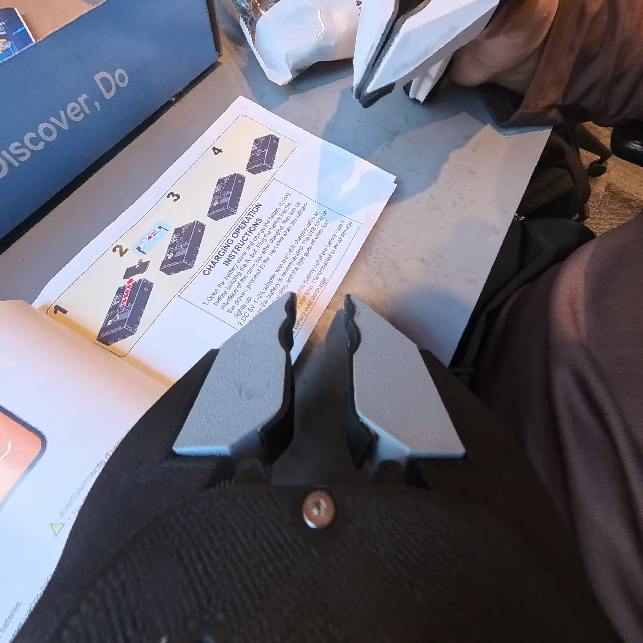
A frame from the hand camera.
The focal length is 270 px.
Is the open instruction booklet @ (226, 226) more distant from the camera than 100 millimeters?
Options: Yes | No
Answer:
Yes
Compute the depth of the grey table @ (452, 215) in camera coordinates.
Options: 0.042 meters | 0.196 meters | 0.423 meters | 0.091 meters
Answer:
0.196 meters
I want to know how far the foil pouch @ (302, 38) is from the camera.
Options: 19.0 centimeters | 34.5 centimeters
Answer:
19.0 centimeters
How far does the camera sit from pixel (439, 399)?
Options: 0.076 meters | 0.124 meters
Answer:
0.076 meters
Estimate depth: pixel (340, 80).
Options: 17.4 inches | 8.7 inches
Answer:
8.7 inches
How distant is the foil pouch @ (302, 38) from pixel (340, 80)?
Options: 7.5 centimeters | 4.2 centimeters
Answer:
4.2 centimeters
